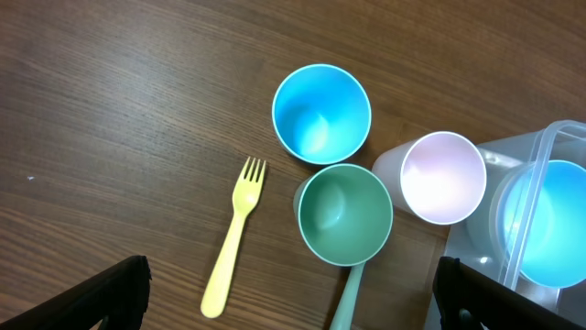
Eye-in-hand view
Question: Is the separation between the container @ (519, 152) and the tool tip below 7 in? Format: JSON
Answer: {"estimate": false}

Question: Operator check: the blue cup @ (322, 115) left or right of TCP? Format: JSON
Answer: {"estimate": "right"}

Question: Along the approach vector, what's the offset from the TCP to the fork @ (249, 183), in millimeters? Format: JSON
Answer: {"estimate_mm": 187}

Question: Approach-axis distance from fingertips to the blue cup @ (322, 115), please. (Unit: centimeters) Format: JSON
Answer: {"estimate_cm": 22.7}

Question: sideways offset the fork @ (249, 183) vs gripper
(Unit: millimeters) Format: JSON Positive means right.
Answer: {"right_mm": -43}

